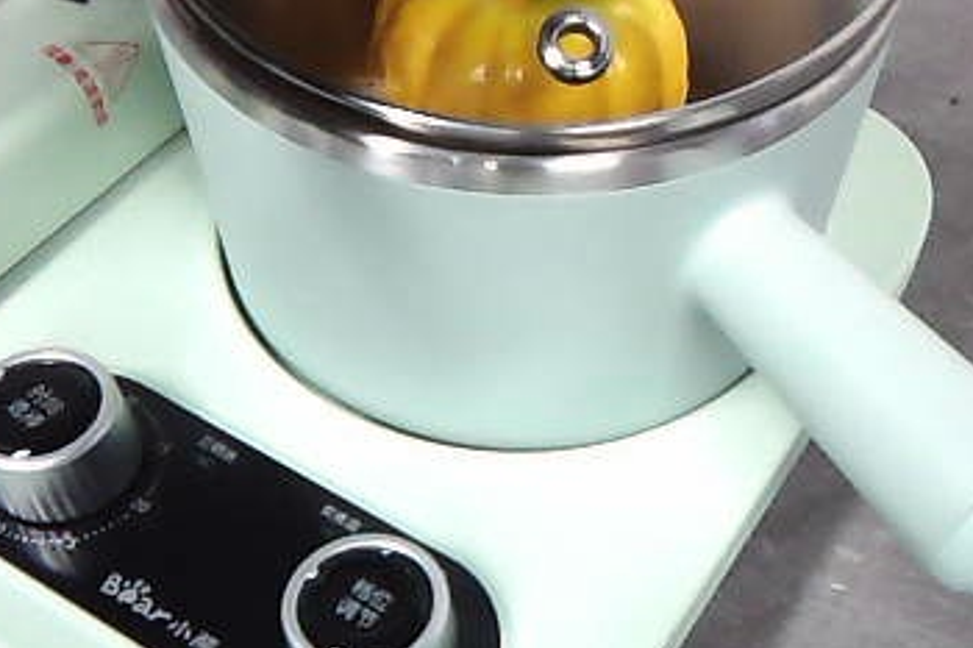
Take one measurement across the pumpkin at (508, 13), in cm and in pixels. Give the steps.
Real size ≈ 7.5 cm
Opposite edges: (373, 13), (679, 13)
Size in the image = 679 - 373 = 306 px
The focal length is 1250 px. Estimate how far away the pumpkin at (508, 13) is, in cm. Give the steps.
Depth = focal length * real size / size in the image = 1250 * 7.5 / 306 = 30.6 cm
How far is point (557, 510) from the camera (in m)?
0.281
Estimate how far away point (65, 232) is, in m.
0.320
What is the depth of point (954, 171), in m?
0.430
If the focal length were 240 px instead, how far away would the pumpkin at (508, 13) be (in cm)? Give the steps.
Depth = focal length * real size / size in the image = 240 * 7.5 / 306 = 5.9 cm
